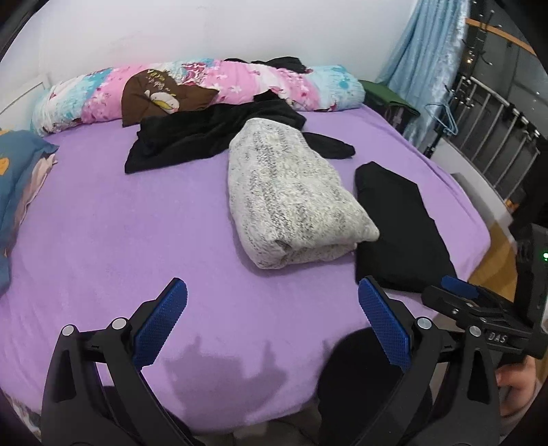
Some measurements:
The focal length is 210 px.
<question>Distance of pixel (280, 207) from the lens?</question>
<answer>0.31 m</answer>
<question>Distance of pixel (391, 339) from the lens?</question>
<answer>0.07 m</answer>
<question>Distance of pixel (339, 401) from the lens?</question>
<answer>0.23 m</answer>
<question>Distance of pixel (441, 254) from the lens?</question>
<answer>0.40 m</answer>
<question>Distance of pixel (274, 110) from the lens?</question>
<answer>0.62 m</answer>
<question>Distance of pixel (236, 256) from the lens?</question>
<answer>0.40 m</answer>
